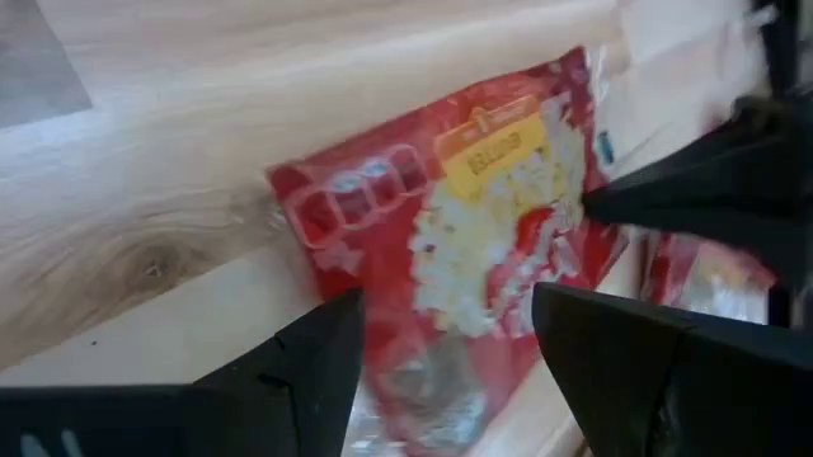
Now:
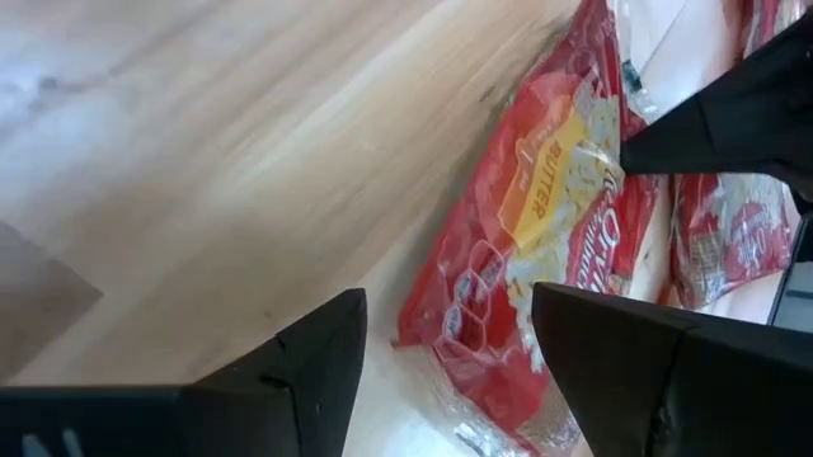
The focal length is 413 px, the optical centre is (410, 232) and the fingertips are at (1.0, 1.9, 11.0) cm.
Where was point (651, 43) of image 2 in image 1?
[635, 136]
